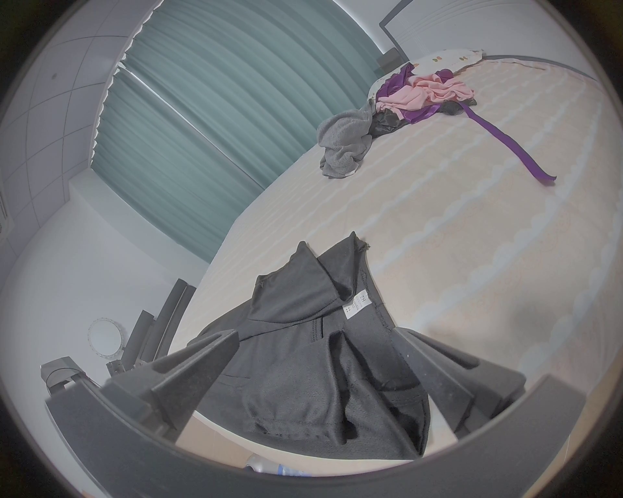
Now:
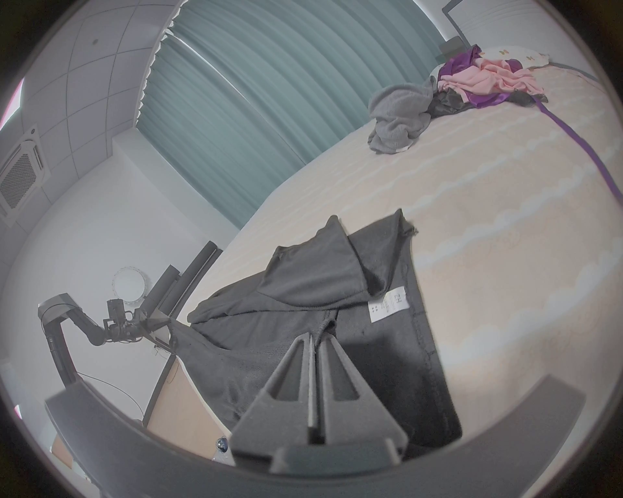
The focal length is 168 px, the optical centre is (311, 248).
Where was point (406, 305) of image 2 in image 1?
[369, 302]
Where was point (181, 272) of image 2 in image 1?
[155, 316]
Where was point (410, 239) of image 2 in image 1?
[364, 253]
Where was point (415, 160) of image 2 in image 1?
[361, 183]
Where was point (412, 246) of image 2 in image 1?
[367, 258]
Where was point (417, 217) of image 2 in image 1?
[368, 234]
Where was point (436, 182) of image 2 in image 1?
[379, 202]
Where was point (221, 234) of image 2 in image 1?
[190, 271]
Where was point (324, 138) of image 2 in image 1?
[278, 161]
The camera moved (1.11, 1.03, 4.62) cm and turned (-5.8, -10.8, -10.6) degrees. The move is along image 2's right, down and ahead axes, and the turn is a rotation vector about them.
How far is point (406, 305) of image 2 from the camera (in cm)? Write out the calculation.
Same point in image 1: (369, 302)
Lens distortion: too large to triangulate
Depth by eye ≈ 10.6 cm
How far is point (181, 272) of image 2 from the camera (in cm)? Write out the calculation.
Same point in image 1: (155, 316)
Lens distortion: too large to triangulate
Depth by eye ≈ 190.9 cm
